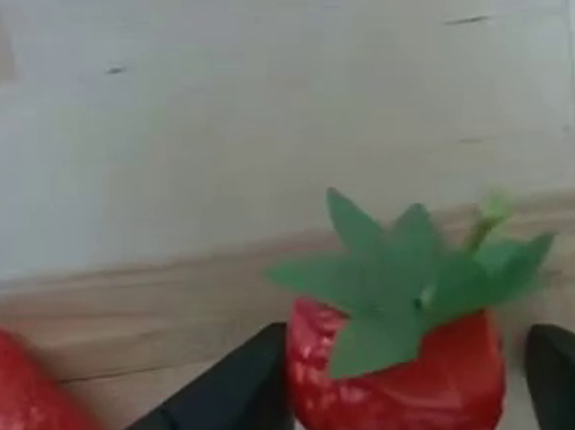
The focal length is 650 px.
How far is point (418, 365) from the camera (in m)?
0.091
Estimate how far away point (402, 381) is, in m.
0.089
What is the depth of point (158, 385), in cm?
11.4
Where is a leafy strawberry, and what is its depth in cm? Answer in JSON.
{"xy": [396, 365], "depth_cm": 9.0}
